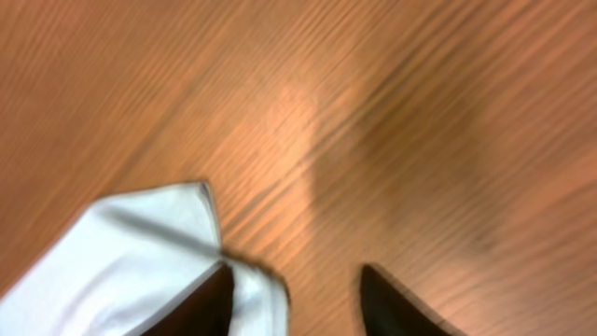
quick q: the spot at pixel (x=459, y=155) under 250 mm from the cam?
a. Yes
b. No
a. Yes
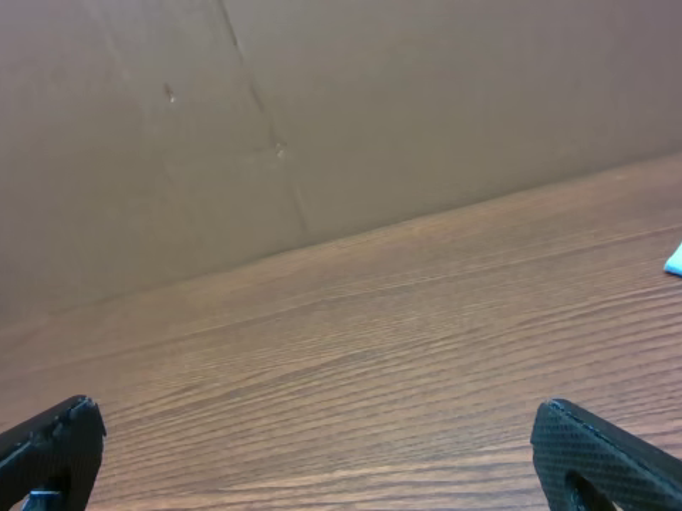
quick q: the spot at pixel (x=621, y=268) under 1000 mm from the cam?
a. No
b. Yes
b. Yes
